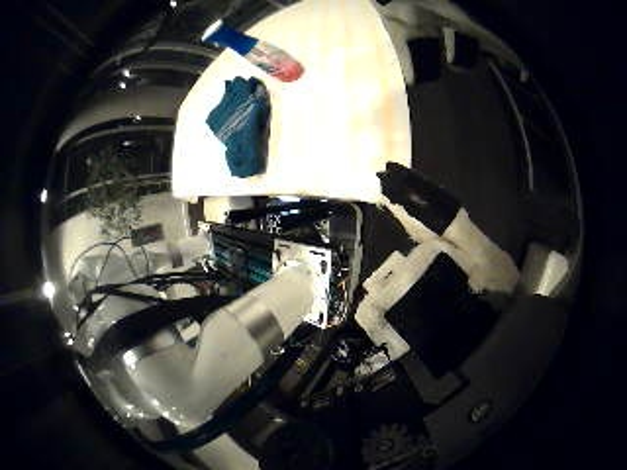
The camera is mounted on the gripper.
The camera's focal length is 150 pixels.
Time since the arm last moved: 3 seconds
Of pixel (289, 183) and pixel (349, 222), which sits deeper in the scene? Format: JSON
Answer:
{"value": "pixel (349, 222)"}
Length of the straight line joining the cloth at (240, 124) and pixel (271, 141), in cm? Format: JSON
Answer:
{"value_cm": 13.6}
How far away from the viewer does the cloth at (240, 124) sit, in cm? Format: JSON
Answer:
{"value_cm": 35.6}
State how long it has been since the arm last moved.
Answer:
3 seconds
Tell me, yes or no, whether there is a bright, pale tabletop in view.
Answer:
Yes, a bright, pale tabletop is in view.
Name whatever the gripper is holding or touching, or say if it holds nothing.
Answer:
Nothing visible
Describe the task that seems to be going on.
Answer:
The robot seems to be getting ready to handle the items on the table, though the exact task isn't clear.
